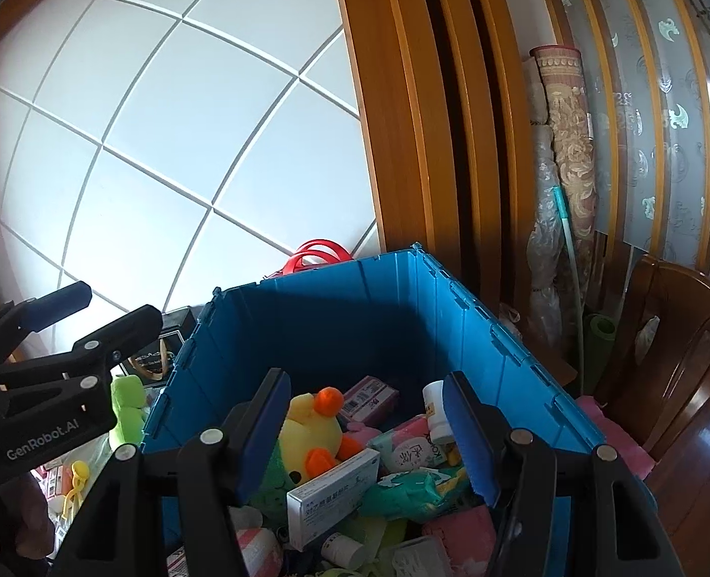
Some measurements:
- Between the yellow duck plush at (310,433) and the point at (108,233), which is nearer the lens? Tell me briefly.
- The yellow duck plush at (310,433) is closer.
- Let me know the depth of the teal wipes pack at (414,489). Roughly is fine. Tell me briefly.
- Estimated at 9 inches.
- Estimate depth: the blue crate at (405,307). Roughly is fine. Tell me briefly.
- Maybe 24 inches.
